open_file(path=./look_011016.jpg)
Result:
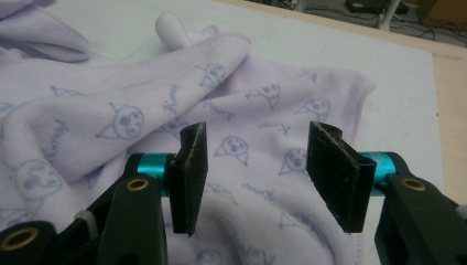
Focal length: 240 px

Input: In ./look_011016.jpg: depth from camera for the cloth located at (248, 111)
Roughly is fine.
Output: about 207 mm
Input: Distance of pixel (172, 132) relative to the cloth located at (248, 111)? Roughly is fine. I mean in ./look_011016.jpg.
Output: about 66 mm
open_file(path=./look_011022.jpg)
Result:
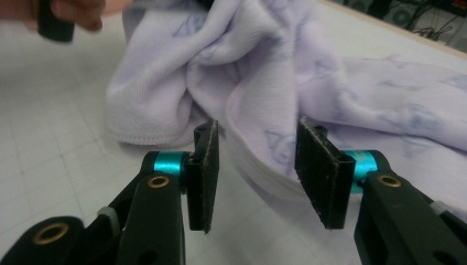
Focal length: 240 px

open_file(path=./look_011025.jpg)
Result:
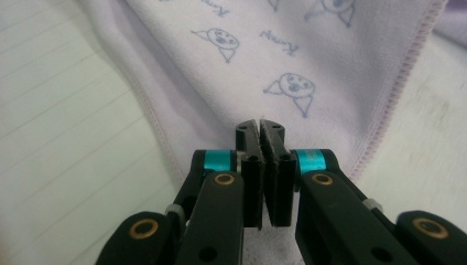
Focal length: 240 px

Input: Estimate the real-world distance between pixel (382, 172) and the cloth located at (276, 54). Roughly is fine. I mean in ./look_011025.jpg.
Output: about 83 mm
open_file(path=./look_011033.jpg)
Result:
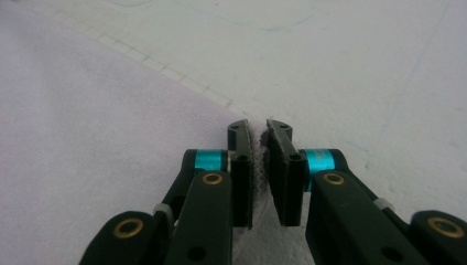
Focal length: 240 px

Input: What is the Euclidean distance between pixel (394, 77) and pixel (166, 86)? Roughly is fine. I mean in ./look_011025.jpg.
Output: about 108 mm
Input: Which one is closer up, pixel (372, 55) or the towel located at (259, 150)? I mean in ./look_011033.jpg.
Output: the towel located at (259, 150)
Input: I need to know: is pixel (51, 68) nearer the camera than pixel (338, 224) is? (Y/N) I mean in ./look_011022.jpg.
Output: N
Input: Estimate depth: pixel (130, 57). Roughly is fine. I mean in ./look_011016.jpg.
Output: about 280 mm
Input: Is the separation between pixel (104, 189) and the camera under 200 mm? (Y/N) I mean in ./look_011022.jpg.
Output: Y
